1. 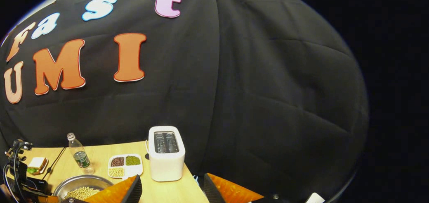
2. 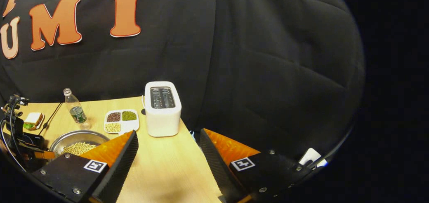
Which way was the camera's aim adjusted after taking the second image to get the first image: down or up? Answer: Up.
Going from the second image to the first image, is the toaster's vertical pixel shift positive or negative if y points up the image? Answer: Negative.
